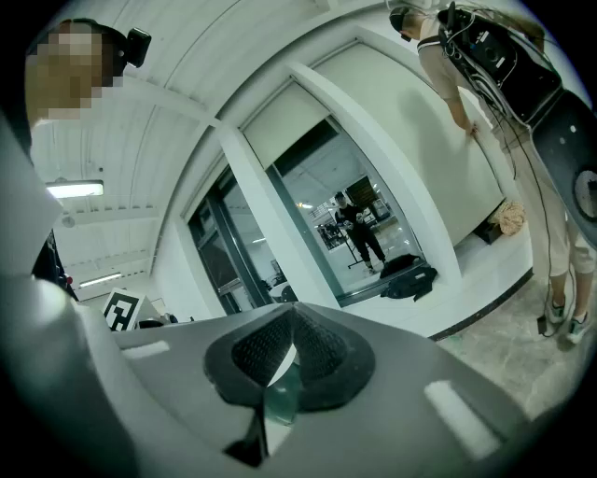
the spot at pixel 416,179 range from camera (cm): 58.2
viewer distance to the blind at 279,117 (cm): 101.5
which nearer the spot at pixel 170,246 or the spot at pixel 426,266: spot at pixel 426,266
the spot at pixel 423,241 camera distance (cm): 75.2
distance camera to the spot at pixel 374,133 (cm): 63.6
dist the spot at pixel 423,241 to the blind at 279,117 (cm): 148.3
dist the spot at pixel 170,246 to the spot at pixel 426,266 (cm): 262.1
